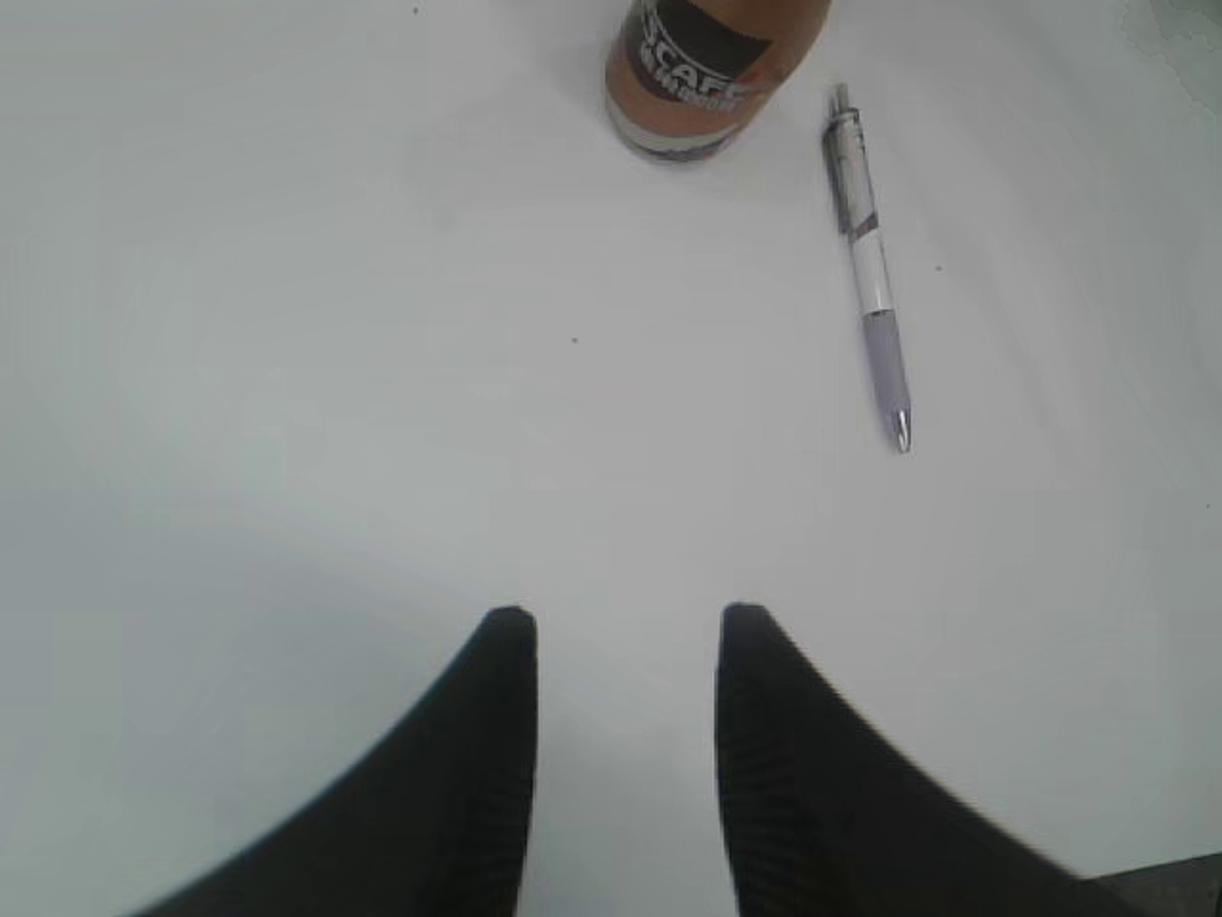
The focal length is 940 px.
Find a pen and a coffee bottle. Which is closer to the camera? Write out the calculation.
Pen: pixel (842, 142), depth ≈ 37.5 cm
Coffee bottle: pixel (694, 65), depth ≈ 29.9 cm
Compare the depths: 29.9 < 37.5
Answer: coffee bottle
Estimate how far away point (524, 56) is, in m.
0.357
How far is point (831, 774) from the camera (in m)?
0.080
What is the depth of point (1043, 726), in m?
0.367
